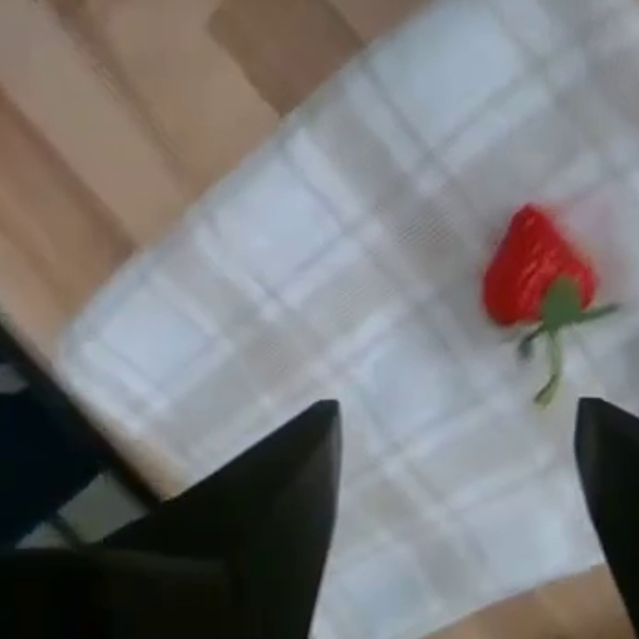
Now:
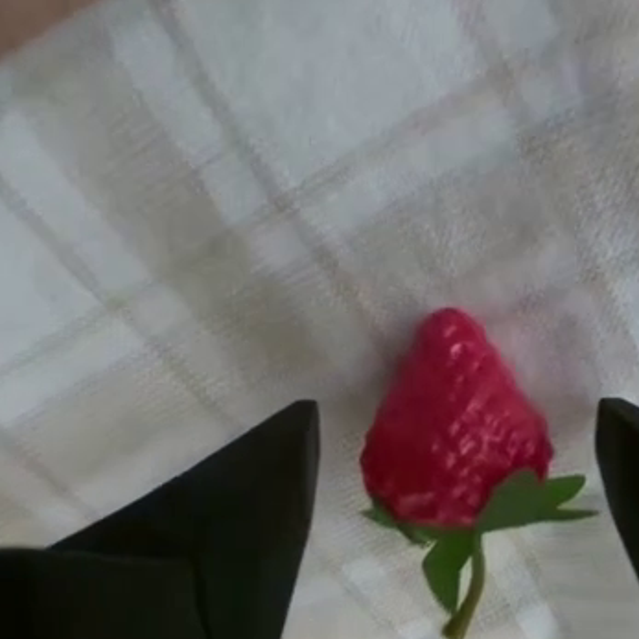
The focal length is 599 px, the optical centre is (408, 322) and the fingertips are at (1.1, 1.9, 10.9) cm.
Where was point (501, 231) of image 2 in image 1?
[553, 153]
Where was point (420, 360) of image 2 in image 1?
[512, 236]
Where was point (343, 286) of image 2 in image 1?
[467, 199]
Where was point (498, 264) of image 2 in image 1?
[555, 174]
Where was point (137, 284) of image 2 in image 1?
[358, 216]
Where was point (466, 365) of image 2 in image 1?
[533, 232]
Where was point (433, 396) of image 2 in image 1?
[517, 255]
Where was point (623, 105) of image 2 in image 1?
[609, 68]
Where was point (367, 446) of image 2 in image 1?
[483, 294]
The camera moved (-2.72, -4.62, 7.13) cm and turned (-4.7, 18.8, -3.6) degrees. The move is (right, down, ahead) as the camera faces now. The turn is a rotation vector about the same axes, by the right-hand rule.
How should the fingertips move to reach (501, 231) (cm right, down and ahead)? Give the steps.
Match in image 1: (553, 153)
Lens distortion: small
With the camera's turn undone = (553, 153) rotated by (4.7, -18.8, 3.6) degrees = (367, 107)
Disparity in x = 367 - 501 = -134 px
Pixels from centre = 367 - 408 = -41 px
Depth = (focal length * move right - pixels from centre * move ahead) / disparity = (599 * (-2.72) - (-41) * 7.13) / (-134) = (-1629.28 - (-292.33)) / (-134) = -1336.95 / (-134) = 10.0 cm
Right of the camera = (x - centre x) * depth / focal length = (501 - 408) * 10.0 / 599 = 1.6 cm
Down from the camera = (y - centre y) * depth / focal length = (231 - 322) * 10.0 / 599 = -1.5 cm
Offset = (right, down, depth) - fingertips = (1.6, -1.5, 10.0) - (1.1, 1.9, 10.9) = (0.5, -3.4, -0.9) cm
Between the fingers? no
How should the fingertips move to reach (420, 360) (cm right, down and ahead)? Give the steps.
Match in image 1: (512, 236)
Lens distortion: small
With the camera's turn undone = (512, 236) rotated by (4.7, -18.8, 3.6) degrees = (321, 186)
Disparity in y = 186 - 360 = -174 px
Pixels from centre = 186 - 322 = -136 px
Depth = (focal length * move down - pixels from centre * move ahead) / disparity = (599 * (-4.62) - (-136) * 7.13) / (-174) = (-2767.38 - (-969.68)) / (-174) = -1797.7 / (-174) = 10.3 cm
Right of the camera = (x - centre x) * depth / focal length = (420 - 408) * 10.3 / 599 = 0.2 cm
Down from the camera = (y - centre y) * depth / focal length = (360 - 322) * 10.3 / 599 = 0.7 cm
Offset = (right, down, depth) - fingertips = (0.2, 0.7, 10.3) - (1.1, 1.9, 10.9) = (-0.9, -1.2, -0.6) cm
Between the fingers? maybe
